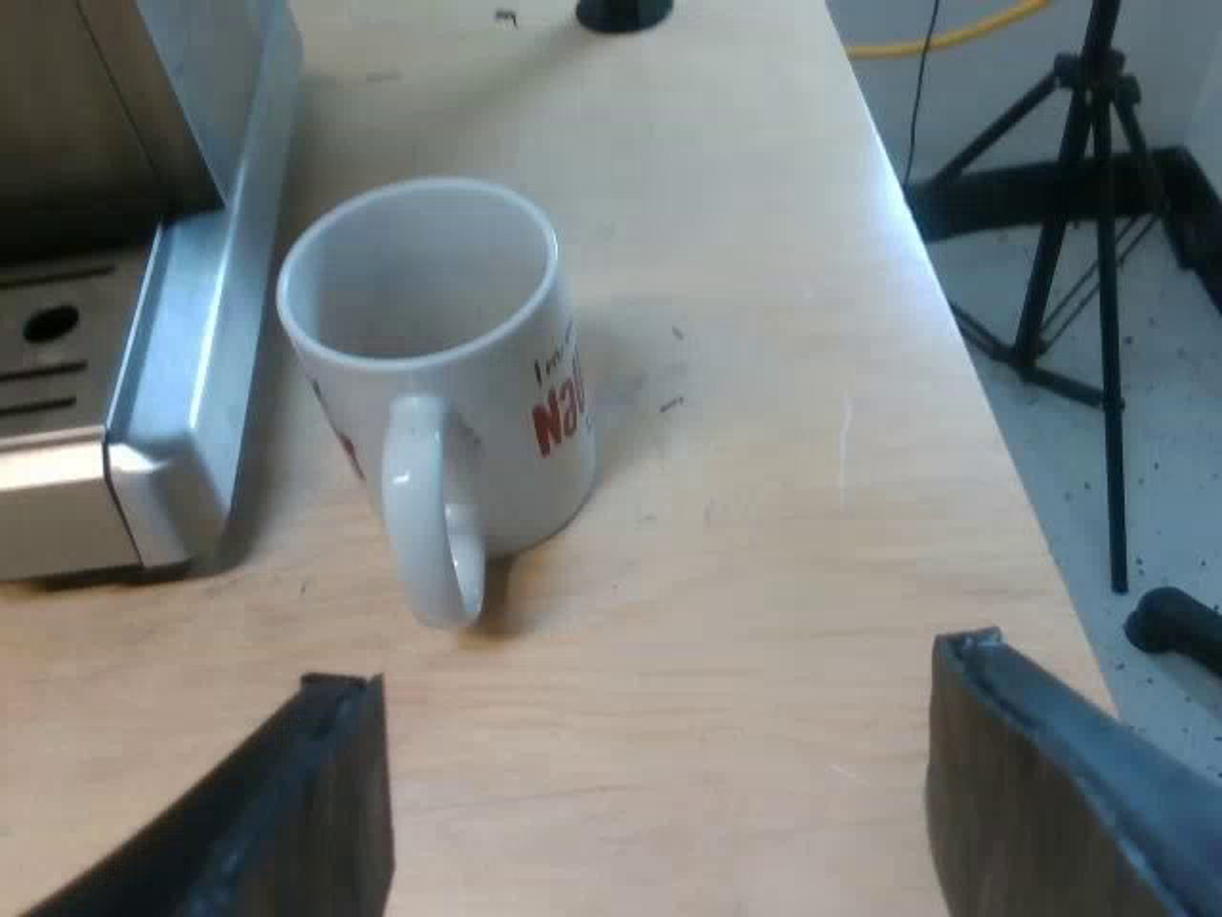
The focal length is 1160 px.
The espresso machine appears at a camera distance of 0.404 metres.
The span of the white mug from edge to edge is 0.076 metres.
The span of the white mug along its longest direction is 0.121 metres.
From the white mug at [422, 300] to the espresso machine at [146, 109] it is 0.121 metres.
